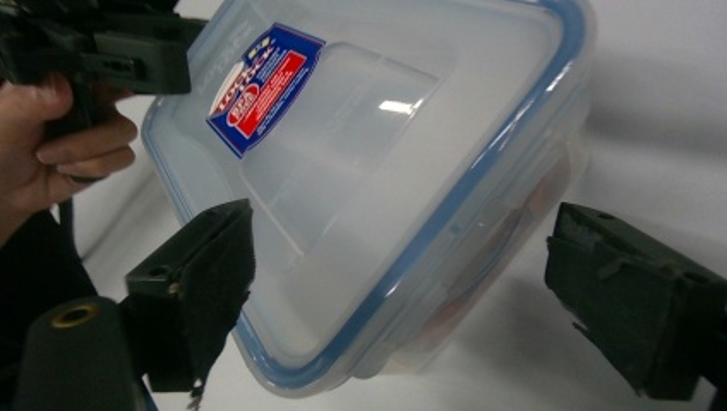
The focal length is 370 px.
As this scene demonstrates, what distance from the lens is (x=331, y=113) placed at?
11.4 centimetres

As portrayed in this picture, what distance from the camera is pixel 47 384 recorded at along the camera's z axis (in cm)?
4.6

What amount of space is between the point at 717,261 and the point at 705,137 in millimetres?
40

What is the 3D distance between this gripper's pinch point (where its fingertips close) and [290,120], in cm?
4.9

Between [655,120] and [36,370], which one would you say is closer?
[36,370]

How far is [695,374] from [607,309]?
0.01 metres

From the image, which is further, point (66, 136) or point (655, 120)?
point (66, 136)

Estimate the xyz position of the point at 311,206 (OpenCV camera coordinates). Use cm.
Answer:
(-1.5, 0.0, 10.7)

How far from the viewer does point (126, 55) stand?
0.551 feet

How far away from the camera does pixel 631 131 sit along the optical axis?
129 mm

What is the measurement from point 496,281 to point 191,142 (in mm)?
139

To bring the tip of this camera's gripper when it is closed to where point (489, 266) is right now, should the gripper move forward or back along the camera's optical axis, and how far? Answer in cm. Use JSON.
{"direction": "forward", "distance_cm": 2.8}

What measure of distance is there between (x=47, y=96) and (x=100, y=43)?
5.4 centimetres

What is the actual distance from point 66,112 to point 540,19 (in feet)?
0.79

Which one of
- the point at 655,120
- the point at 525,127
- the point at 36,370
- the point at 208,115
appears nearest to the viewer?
the point at 36,370

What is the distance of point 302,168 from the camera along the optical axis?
11.4 centimetres

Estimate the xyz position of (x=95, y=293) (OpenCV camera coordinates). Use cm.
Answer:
(-23.0, 7.6, 31.7)

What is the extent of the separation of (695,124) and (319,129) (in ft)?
0.40

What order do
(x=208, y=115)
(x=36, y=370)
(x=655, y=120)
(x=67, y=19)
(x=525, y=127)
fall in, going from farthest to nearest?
(x=67, y=19)
(x=208, y=115)
(x=655, y=120)
(x=525, y=127)
(x=36, y=370)

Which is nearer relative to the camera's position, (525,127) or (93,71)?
(525,127)

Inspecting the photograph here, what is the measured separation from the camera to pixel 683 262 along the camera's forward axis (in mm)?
64

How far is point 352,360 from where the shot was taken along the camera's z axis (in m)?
0.09

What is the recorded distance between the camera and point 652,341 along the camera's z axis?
6.4cm

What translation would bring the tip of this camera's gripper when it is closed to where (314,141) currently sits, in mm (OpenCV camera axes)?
(-24, -26, 2)

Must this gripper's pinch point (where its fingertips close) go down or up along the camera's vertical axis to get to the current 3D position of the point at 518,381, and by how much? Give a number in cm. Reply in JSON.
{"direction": "down", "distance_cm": 5.1}

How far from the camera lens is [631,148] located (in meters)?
0.13

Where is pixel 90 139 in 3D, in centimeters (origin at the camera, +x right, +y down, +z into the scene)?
(-16.5, -4.0, 22.4)
